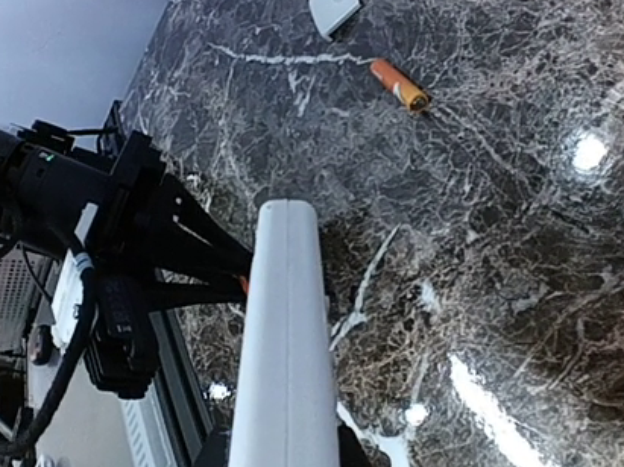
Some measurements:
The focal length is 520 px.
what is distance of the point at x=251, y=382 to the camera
~8.7 centimeters
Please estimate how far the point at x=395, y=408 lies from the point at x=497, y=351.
~5.4 centimeters
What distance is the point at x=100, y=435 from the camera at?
~47.6 centimeters
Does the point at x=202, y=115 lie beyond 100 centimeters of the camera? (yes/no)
No
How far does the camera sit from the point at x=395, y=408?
~21.1 centimeters
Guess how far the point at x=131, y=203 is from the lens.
~26.0 centimeters
